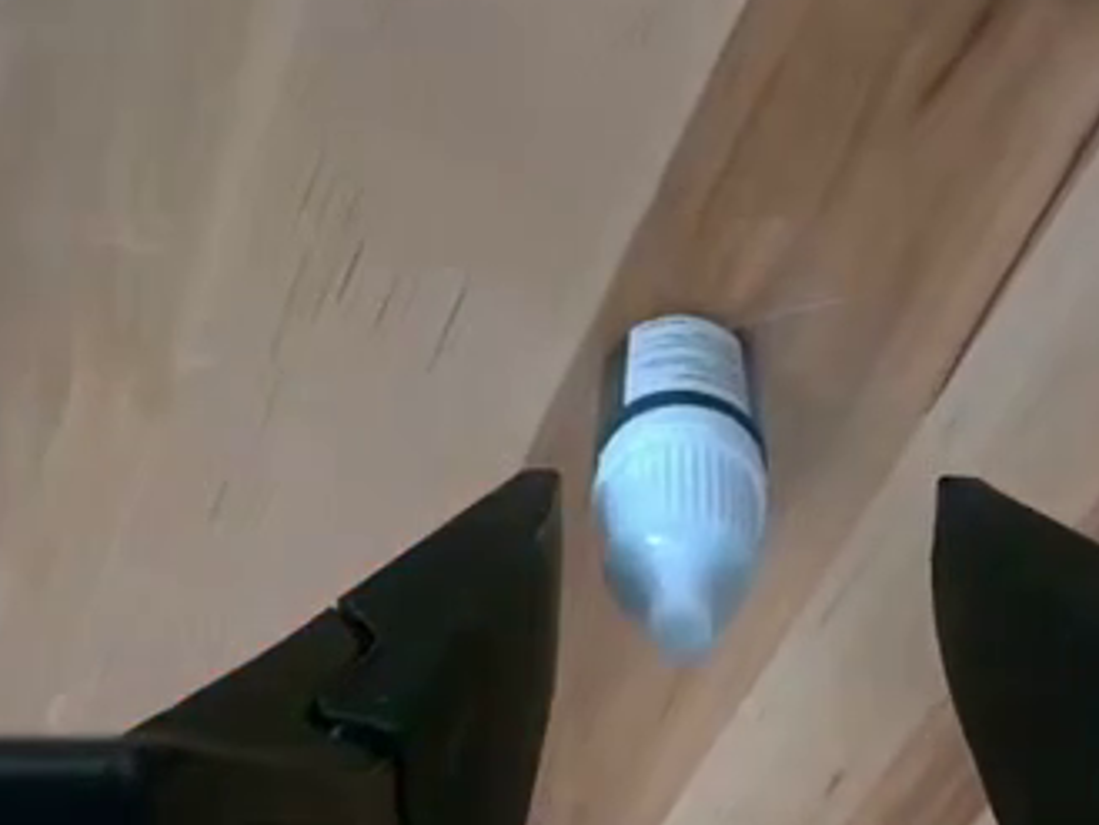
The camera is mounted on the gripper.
Operator: Looking at the small bottle at pixel (683, 469), how wide is it (cm)?
Robot: 1.7cm.
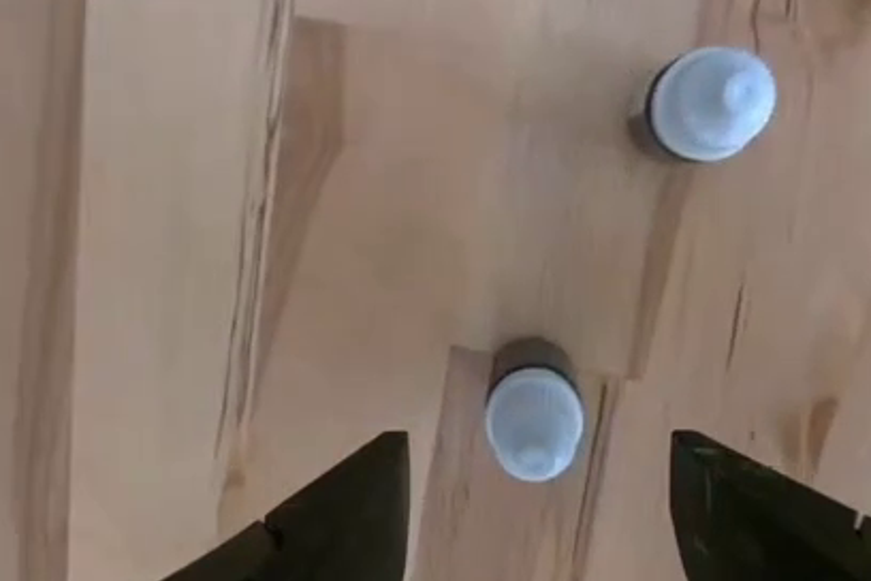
Operator: Looking at the white cap at pixel (534, 413), how wide is it (cm)?
Robot: 1.8cm.
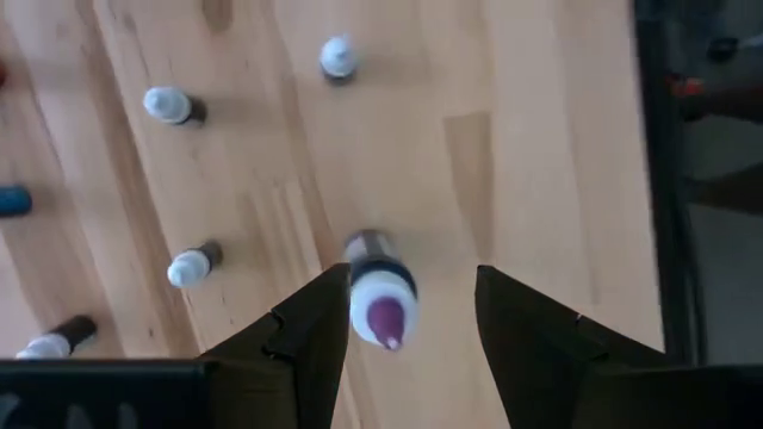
Operator: Looking at the dark purple cap, how wide is it (cm)?
Robot: 1.3cm.
